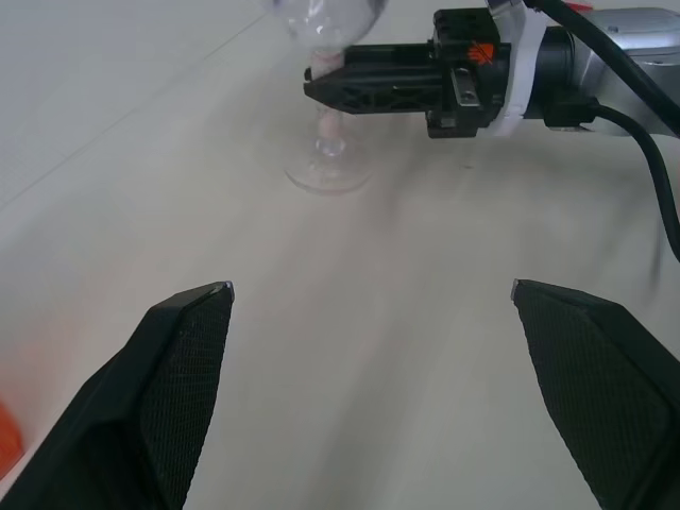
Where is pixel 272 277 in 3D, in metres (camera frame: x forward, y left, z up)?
(0.235, 0.039, -0.012)

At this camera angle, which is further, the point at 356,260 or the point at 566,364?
the point at 356,260

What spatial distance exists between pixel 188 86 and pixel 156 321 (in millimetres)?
288

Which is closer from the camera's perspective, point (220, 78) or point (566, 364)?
point (566, 364)

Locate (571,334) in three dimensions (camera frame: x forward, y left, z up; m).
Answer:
(0.079, -0.043, -0.015)

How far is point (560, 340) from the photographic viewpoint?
83mm

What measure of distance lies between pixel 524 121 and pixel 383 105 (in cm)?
14.8

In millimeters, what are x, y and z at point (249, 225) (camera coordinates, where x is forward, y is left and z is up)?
(252, 56, 18)

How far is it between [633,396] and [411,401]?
0.15m

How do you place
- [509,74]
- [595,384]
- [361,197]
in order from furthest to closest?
1. [361,197]
2. [509,74]
3. [595,384]

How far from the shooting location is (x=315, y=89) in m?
0.22

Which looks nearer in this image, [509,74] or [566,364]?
[566,364]

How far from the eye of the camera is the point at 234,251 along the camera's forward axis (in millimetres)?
242

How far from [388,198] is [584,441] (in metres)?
0.21

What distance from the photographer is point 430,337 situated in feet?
0.73

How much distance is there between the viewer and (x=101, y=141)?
0.28m

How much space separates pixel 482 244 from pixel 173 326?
0.22 metres

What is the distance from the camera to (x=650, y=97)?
18.8 centimetres

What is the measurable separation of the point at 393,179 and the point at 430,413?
14.9cm

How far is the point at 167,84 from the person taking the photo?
31.1 cm

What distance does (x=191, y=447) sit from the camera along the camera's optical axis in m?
0.07

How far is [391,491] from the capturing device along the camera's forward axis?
0.18 metres

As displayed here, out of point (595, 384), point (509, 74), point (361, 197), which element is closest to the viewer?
point (595, 384)
